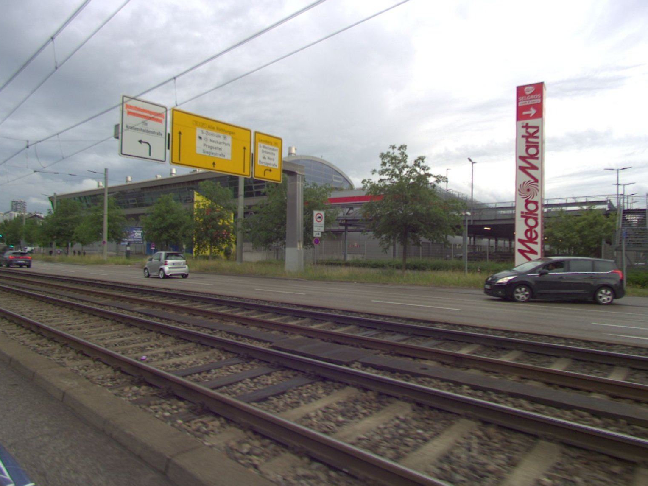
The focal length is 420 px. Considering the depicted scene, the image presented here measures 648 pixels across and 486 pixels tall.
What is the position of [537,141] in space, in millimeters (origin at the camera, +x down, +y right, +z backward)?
(-4772, 10383, -20387)

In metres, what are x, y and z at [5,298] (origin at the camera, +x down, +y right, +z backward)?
(1.76, -10.41, -13.95)

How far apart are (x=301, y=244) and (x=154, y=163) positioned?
10.8 meters

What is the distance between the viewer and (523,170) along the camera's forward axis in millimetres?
20785

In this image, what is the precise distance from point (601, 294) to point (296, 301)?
33.8ft

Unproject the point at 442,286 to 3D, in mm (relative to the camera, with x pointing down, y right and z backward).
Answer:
(2105, 5846, -20892)

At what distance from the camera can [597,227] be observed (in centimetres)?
2483

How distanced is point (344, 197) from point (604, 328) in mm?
55375

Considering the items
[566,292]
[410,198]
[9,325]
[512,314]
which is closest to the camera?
[9,325]

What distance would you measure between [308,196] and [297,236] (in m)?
4.92

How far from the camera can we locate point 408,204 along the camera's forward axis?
2654cm

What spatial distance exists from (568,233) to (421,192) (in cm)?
924

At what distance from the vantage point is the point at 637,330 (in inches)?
328

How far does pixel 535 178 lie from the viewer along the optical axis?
20.5 meters

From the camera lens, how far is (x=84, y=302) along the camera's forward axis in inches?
473

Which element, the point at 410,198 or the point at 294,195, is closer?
the point at 410,198

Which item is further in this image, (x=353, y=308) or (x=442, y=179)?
(x=442, y=179)

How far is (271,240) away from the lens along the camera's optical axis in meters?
31.3

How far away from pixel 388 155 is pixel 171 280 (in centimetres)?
1436

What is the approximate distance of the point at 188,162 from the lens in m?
21.6

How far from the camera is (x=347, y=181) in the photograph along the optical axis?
7926 cm

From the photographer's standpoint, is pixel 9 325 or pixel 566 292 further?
pixel 566 292

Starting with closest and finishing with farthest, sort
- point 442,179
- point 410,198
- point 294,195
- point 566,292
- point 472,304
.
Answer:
point 472,304 < point 566,292 < point 410,198 < point 442,179 < point 294,195
